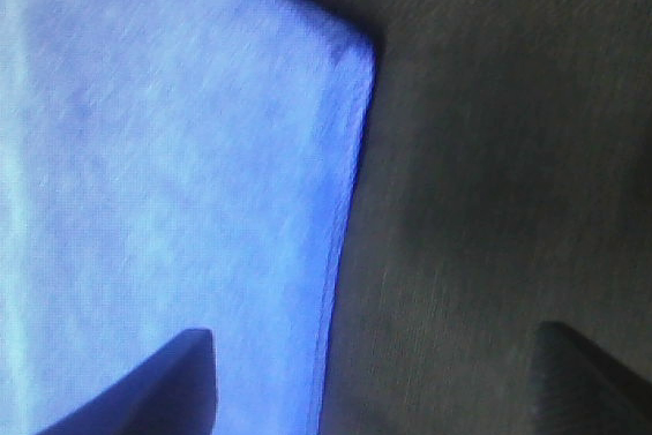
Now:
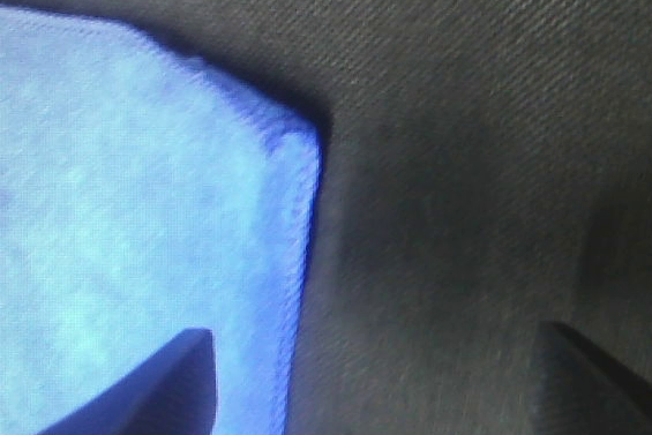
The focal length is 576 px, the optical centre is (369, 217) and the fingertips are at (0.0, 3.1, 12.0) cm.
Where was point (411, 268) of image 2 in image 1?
[451, 174]
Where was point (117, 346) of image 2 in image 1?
[183, 247]
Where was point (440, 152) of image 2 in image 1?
[480, 69]
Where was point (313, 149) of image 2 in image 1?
[368, 64]
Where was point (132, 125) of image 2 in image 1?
[205, 44]
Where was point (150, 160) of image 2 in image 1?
[220, 77]
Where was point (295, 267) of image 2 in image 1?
[348, 173]
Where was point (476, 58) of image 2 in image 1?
out of view
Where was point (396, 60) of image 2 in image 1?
out of view
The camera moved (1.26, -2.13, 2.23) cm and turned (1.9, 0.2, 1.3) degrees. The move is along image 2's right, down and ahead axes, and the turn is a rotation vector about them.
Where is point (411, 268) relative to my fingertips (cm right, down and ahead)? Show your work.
Match in image 1: (451, 174)
Lens distortion: small
With the camera's turn undone = (451, 174) rotated by (-1.9, -0.2, -1.3) degrees = (448, 191)
Disparity in y = 191 - 268 = -77 px
Pixels from centre = 191 - 217 = -26 px
Depth = (focal length * move down - pixels from centre * move ahead) / disparity = (576 * (-2.13) - (-26) * 2.23) / (-77) = (-1226.88 - (-57.98)) / (-77) = -1168.9 / (-77) = 15.2 cm
Right of the camera = (x - centre x) * depth / focal length = (411 - 369) * 15.2 / 576 = 1.1 cm
Down from the camera = (y - centre y) * depth / focal length = (268 - 217) * 15.2 / 576 = 1.3 cm
Offset = (right, down, depth) - fingertips = (1.1, 1.3, 15.2) - (0.0, 3.1, 12.0) = (1.1, -1.8, 3.2) cm
Between the fingers? no
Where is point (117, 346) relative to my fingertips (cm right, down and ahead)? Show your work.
Match in image 1: (183, 247)
Lens distortion: small
With the camera's turn undone = (183, 247) rotated by (-1.9, -0.2, -1.3) degrees = (181, 270)
Disparity in y = 270 - 346 = -76 px
Pixels from centre = 270 - 217 = 53 px
Depth = (focal length * move down - pixels from centre * move ahead) / disparity = (576 * (-2.13) - 53 * 2.23) / (-76) = (-1226.88 - 118.19) / (-76) = -1345.07 / (-76) = 17.7 cm
Right of the camera = (x - centre x) * depth / focal length = (117 - 369) * 17.7 / 576 = -7.7 cm
Down from the camera = (y - centre y) * depth / focal length = (346 - 217) * 17.7 / 576 = 4.0 cm
Offset = (right, down, depth) - fingertips = (-7.7, 4.0, 17.7) - (0.0, 3.1, 12.0) = (-7.7, 0.9, 5.7) cm
Between the fingers? no
